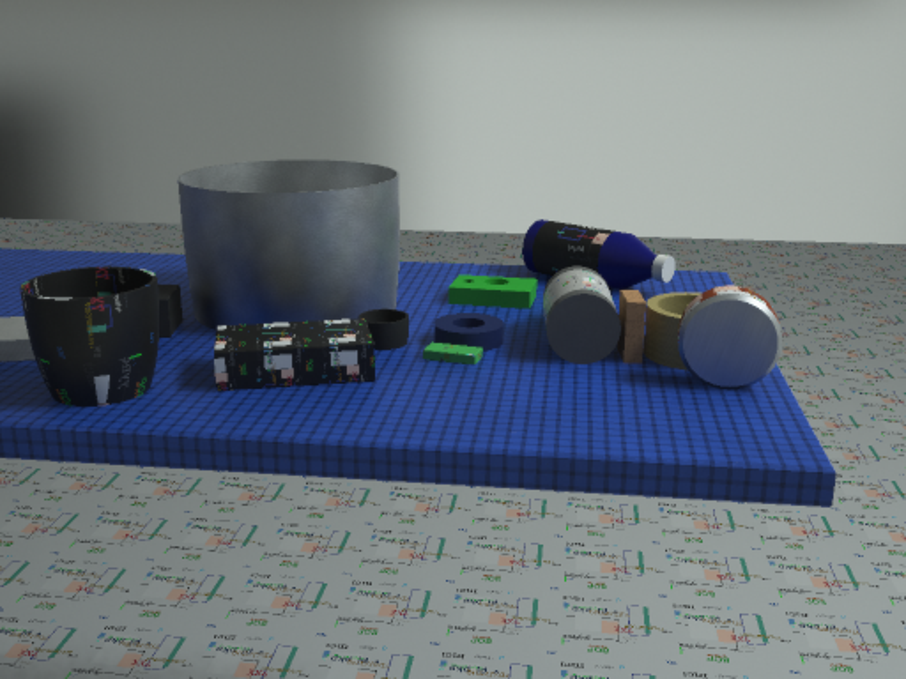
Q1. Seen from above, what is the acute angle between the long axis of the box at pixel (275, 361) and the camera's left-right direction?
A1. 11 deg

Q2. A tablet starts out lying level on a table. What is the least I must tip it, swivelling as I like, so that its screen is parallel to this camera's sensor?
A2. 72 deg

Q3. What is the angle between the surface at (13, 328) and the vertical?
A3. 90 deg

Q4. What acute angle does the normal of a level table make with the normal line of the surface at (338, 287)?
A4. 87 deg

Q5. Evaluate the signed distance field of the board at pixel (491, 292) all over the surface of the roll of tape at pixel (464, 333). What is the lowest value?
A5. 91mm

